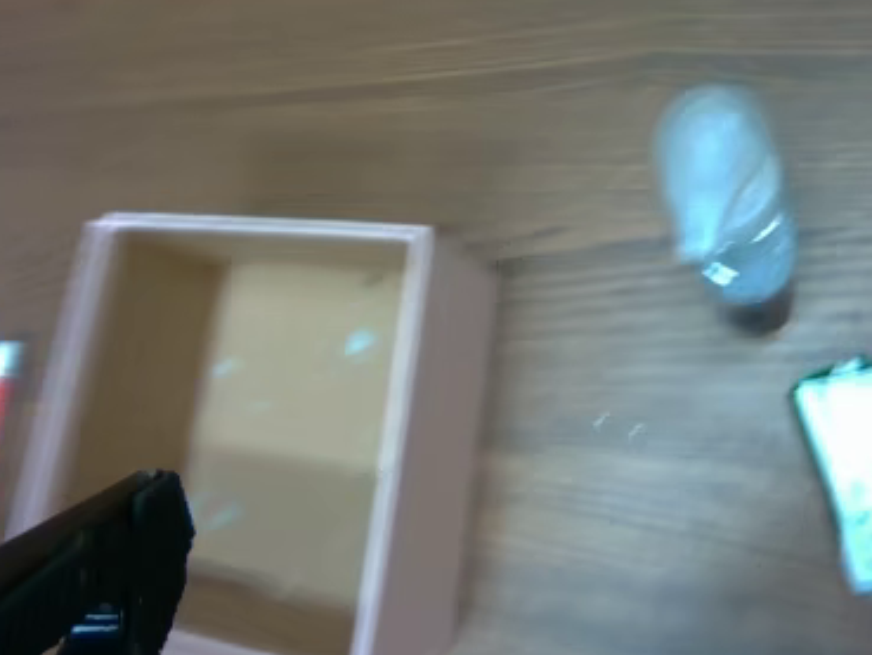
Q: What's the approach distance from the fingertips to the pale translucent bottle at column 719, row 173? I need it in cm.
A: Approx. 15.6 cm
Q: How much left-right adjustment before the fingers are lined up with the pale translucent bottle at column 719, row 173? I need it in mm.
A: Right 59 mm
